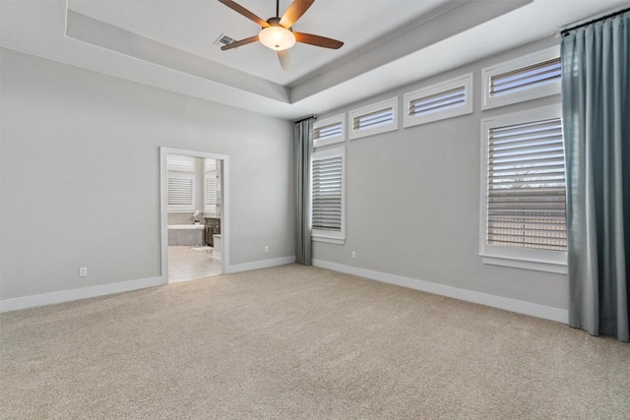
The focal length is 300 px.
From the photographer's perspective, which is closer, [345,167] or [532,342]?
[532,342]

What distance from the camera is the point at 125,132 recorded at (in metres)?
4.37

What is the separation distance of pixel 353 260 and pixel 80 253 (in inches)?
164

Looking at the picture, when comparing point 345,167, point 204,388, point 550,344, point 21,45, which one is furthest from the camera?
point 345,167

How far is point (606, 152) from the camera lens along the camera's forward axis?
111 inches

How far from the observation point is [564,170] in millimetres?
3160

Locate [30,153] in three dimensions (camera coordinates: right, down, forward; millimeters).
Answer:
(-3517, -692, 3658)

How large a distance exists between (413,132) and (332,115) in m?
1.84

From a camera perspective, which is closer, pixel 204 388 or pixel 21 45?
pixel 204 388

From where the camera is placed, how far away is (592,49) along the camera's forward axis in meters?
2.91

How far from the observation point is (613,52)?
280cm

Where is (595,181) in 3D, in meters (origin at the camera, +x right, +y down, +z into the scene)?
(2.76, -0.28, 2.93)

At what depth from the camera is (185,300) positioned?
3.96m

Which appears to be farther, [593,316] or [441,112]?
[441,112]

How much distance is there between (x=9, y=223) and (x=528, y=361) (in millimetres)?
5604

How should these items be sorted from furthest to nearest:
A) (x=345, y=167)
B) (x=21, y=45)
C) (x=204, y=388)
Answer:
(x=345, y=167) > (x=21, y=45) > (x=204, y=388)

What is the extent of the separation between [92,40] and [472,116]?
185 inches

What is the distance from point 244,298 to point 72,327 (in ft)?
6.01

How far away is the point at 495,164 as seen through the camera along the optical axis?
3.70 m

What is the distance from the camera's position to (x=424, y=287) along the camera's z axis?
4.38 meters

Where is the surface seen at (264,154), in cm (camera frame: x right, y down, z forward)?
(-103, -112, 605)

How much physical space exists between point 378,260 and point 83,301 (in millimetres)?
4278

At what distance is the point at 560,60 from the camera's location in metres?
3.16
